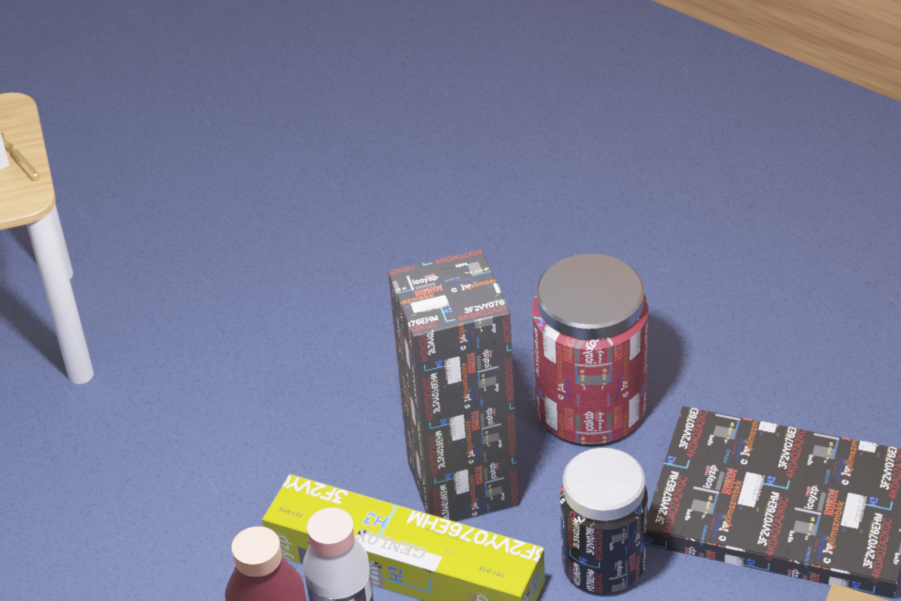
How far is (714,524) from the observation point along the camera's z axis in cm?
141.0

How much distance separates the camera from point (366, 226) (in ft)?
5.532

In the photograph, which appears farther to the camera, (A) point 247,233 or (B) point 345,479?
(A) point 247,233

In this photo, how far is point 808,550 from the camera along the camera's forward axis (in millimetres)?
1388

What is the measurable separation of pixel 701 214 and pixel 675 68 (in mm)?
204

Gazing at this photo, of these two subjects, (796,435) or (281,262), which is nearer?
(796,435)

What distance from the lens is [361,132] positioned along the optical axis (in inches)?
69.98

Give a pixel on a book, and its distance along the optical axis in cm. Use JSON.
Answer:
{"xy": [781, 501], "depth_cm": 142.1}

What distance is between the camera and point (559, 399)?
4.803ft

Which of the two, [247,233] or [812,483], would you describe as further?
[247,233]

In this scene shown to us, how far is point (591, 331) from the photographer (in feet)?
4.617

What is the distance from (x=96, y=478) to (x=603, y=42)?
666 millimetres

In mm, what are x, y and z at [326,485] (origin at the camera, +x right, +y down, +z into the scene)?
(-90, 135, 1427)

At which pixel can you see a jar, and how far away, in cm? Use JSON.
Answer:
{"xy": [590, 348], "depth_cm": 141.6}

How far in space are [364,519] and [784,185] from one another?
1.717 ft

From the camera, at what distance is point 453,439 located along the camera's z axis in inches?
54.51

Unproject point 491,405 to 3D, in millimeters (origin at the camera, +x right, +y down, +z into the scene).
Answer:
(29, 73, 1372)

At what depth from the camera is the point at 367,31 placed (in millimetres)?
1887

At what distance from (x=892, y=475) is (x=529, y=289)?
0.346m
